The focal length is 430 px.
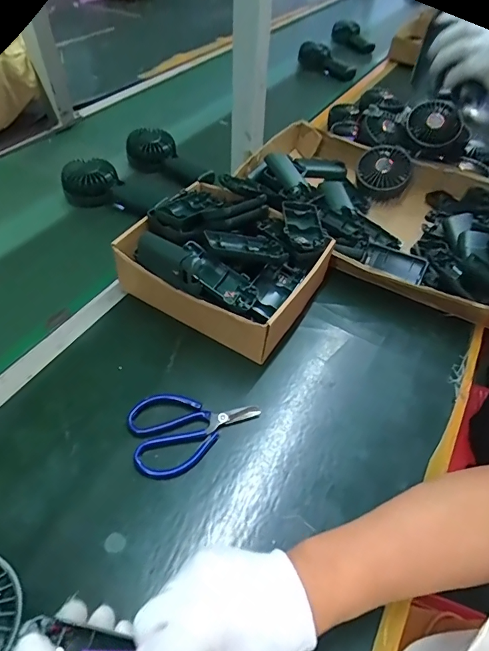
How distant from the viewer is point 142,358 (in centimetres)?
48.2

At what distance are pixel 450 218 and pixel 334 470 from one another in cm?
43.0

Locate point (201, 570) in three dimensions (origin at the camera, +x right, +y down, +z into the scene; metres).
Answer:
(-0.030, 0.168, 0.298)

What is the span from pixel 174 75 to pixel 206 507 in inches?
38.70

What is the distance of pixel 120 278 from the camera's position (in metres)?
0.520

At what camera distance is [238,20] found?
0.559 m

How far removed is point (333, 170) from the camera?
29.27 inches

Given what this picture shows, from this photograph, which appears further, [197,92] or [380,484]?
[197,92]

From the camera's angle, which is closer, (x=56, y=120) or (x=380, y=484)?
(x=380, y=484)

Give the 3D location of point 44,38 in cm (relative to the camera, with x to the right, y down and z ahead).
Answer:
(-35.7, -51.1, 77.4)

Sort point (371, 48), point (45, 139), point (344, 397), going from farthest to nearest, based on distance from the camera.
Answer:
point (371, 48) → point (45, 139) → point (344, 397)

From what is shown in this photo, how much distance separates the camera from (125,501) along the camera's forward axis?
0.381m

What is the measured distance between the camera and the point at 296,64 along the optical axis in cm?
117.7

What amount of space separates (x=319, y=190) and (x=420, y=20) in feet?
2.905

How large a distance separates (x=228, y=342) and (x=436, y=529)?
10.50 inches

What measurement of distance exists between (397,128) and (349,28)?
0.830m

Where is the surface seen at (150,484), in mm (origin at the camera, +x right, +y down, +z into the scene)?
(-85, 144, 393)

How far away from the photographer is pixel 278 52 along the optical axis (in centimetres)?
120.3

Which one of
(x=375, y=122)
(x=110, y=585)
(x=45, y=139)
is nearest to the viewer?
(x=110, y=585)

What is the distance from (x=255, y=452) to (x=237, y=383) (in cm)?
8.3

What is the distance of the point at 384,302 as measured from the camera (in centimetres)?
56.8

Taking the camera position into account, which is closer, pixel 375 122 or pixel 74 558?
pixel 74 558

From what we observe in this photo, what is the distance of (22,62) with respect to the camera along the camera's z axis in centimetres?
77.9
